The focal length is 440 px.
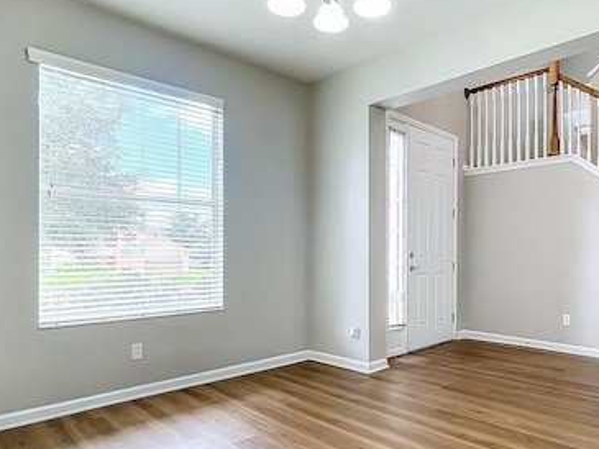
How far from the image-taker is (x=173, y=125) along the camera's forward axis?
3725 mm

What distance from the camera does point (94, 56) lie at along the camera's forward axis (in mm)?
3382

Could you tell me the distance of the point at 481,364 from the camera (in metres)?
4.00

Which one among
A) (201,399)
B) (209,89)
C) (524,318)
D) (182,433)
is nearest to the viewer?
(182,433)

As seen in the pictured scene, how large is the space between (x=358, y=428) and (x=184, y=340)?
1688mm

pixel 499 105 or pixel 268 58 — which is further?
pixel 499 105

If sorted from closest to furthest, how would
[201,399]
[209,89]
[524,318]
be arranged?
[201,399], [209,89], [524,318]

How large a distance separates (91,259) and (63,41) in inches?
58.1

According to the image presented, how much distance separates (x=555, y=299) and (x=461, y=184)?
1817 millimetres

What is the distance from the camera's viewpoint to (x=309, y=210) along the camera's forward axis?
4.56m

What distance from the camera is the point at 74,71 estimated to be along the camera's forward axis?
3275 mm

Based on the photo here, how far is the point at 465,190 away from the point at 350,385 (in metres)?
3.18

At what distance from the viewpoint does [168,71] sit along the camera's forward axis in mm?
3722

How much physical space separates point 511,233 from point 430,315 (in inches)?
55.7

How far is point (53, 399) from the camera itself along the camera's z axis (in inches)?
121

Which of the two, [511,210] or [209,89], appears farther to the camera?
[511,210]

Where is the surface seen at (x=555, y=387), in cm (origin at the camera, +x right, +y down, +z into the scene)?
(206, 132, 318)

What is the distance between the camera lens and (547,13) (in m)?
2.70

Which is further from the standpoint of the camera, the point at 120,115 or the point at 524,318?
the point at 524,318

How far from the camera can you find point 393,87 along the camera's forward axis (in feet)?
12.2

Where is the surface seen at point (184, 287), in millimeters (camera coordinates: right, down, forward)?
(-899, 530, 3701)

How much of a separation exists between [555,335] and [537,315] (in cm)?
29

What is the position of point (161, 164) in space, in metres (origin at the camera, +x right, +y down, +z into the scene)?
(-1.03, -0.45, 3.63)
